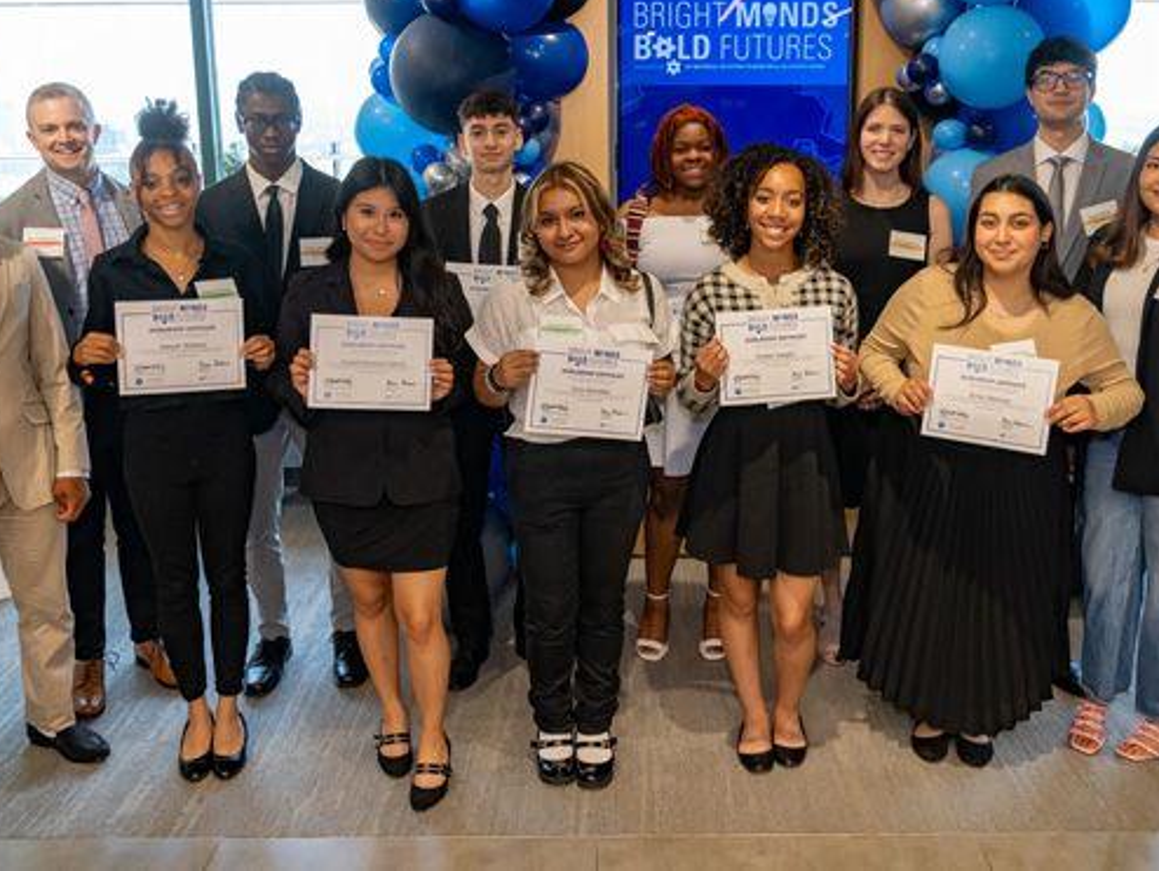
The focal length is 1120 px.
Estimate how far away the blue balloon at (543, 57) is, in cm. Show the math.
Opposite edges: (510, 62), (588, 62)
Real span ~ 27.8 cm
Apparent span = 588 - 510 = 78 px
Distance = focal length * real span / apparent span = 1120 * 27.8 / 78 = 399.2 cm
